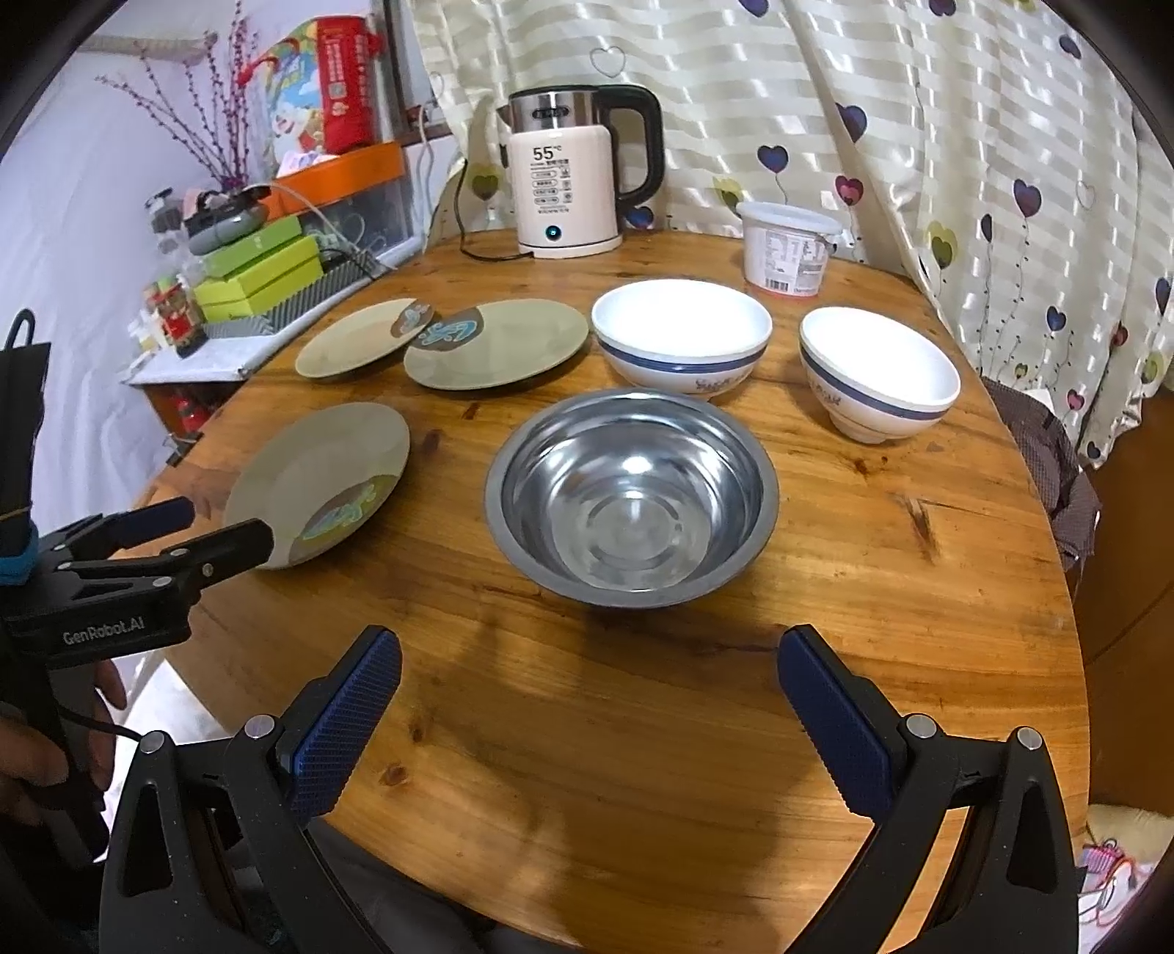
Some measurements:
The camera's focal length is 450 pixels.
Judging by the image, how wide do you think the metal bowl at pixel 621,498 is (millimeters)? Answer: 126 mm
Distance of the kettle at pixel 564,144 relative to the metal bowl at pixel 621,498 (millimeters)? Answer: 460 mm
